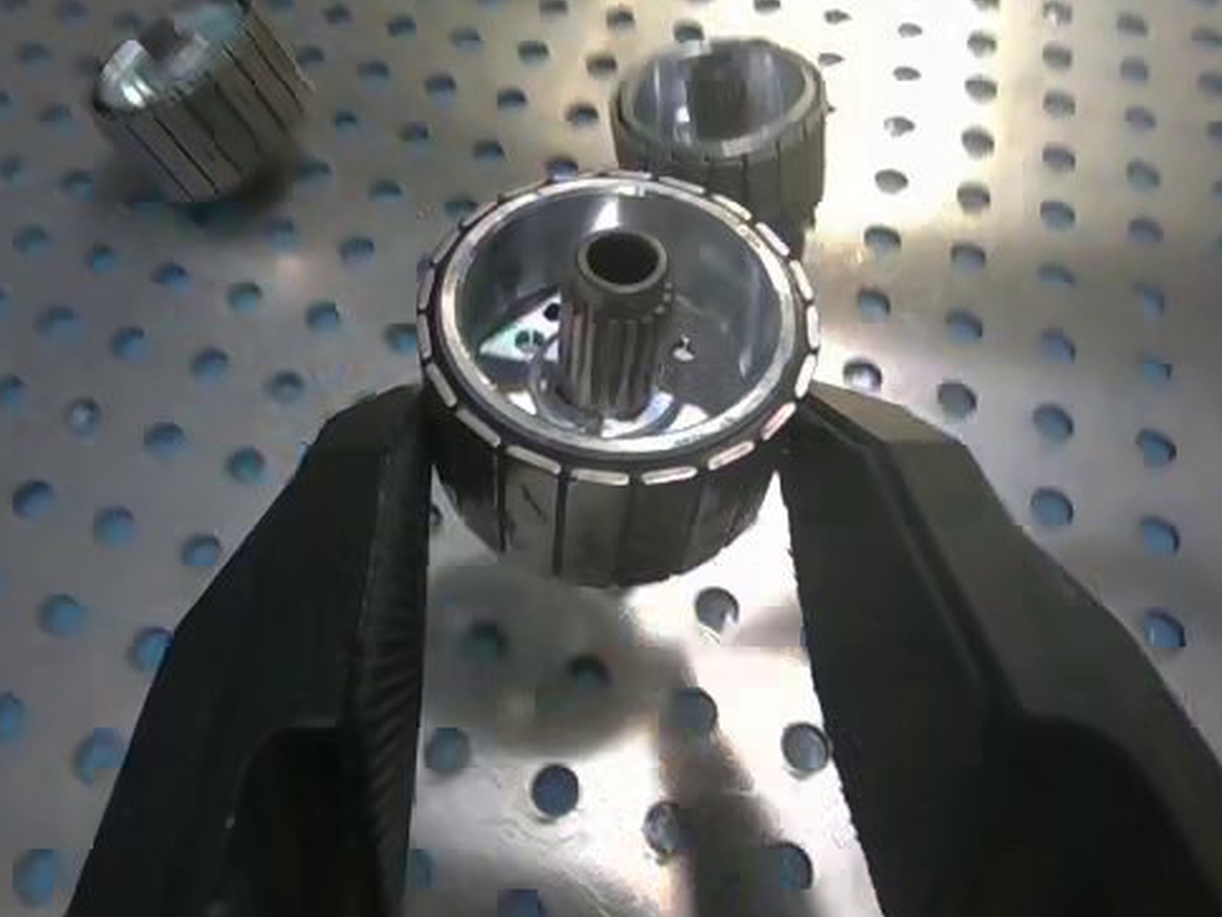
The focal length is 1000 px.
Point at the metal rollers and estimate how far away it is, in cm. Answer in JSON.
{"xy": [617, 380], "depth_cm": 9.6}
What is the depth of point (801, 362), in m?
0.092
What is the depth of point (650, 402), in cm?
10.1
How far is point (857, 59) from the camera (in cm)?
19.7
